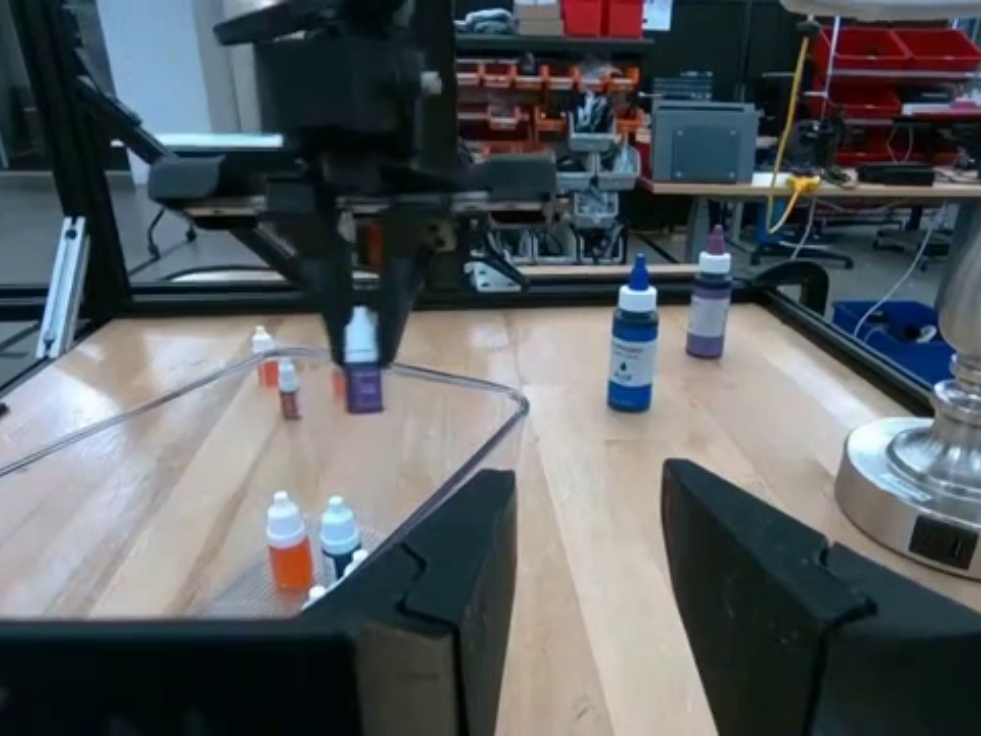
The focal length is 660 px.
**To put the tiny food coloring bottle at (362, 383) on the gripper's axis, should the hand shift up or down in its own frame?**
down

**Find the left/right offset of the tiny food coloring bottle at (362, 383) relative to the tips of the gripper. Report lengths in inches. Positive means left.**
3.3

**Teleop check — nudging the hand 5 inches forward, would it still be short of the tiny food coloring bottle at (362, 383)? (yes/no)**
yes

